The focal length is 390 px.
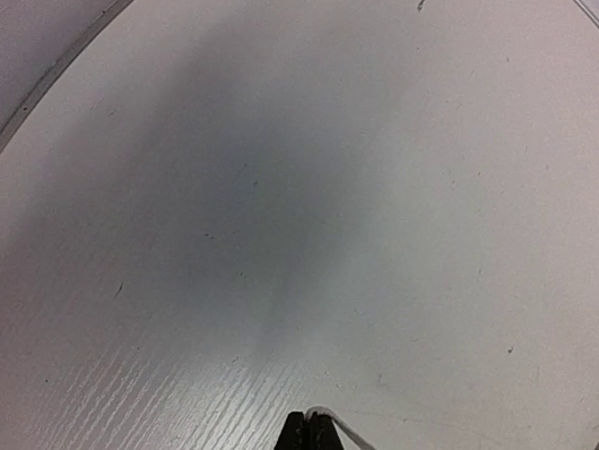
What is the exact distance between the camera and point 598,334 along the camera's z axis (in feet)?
0.819

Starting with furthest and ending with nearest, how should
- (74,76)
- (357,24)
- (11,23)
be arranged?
1. (357,24)
2. (74,76)
3. (11,23)

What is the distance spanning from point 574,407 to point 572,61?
0.316 meters

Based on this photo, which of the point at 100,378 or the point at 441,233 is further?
the point at 441,233

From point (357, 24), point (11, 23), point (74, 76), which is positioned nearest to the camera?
point (11, 23)

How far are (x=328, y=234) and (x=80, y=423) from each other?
0.179 metres

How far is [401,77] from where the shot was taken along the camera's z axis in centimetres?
23.7

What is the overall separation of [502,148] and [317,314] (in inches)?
6.94

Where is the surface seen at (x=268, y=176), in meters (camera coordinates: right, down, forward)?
(-0.017, -0.026, 0.211)

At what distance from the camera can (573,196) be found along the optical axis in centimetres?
25.8

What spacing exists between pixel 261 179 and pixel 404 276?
100mm

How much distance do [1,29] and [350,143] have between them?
0.216m

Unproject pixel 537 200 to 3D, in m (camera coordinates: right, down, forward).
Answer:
(0.177, -0.018, 0.248)

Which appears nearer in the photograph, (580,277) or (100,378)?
(100,378)

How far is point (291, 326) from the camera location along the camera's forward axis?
20.3 centimetres

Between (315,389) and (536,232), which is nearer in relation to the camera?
(315,389)

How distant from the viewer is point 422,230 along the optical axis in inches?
8.87

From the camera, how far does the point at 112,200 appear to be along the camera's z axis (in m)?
0.193

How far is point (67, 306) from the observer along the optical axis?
0.592 feet

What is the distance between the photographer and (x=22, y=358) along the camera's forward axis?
170 millimetres

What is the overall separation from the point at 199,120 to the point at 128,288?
0.100 meters

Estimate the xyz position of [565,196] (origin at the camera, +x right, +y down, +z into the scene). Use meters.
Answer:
(0.212, -0.024, 0.256)

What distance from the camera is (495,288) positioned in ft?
0.760
